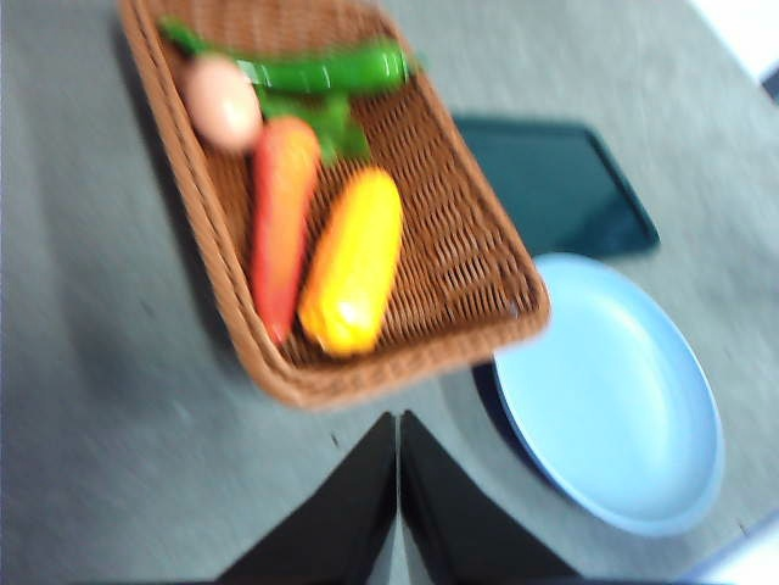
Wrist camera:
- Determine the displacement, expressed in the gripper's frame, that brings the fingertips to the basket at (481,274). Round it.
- The gripper should go 0.05 metres right, 0.05 metres down and 0.24 metres forward.
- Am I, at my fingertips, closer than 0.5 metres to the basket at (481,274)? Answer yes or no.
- yes
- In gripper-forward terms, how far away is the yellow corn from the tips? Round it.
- 0.19 metres ahead.
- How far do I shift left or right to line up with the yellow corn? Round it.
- Estimate: 0.03 metres left.
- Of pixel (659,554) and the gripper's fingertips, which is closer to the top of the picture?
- The gripper's fingertips are nearer the top of the picture than pixel (659,554).
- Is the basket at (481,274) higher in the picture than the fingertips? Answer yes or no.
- Yes.
